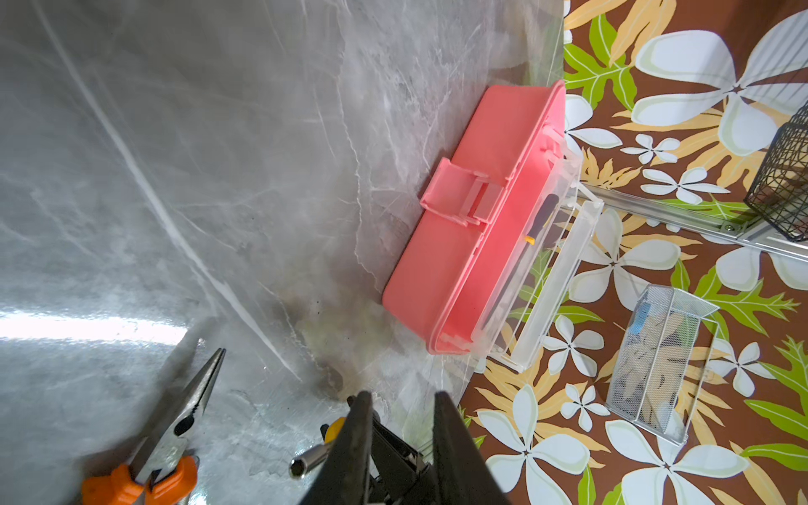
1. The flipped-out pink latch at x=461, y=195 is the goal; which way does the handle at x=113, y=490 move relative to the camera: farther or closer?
farther
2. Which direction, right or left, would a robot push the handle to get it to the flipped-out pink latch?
right
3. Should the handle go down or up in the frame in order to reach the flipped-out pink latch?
up
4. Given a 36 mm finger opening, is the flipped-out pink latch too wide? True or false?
true
